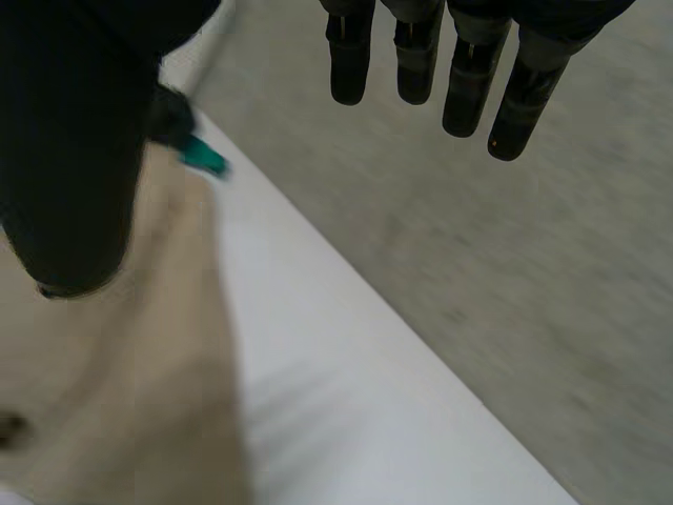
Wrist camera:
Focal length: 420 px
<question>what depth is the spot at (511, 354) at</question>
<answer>Approx. 630 mm</answer>
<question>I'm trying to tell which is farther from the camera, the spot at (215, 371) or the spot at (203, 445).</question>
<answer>The spot at (215, 371)</answer>
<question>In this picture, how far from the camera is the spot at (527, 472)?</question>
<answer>Approx. 563 mm</answer>
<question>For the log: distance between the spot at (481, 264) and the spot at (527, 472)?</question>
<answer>Approx. 298 mm</answer>
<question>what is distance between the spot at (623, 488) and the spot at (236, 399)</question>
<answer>Approx. 558 mm</answer>
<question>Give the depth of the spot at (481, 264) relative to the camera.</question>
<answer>Approx. 650 mm</answer>
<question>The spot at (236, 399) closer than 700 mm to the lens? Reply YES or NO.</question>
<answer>YES</answer>
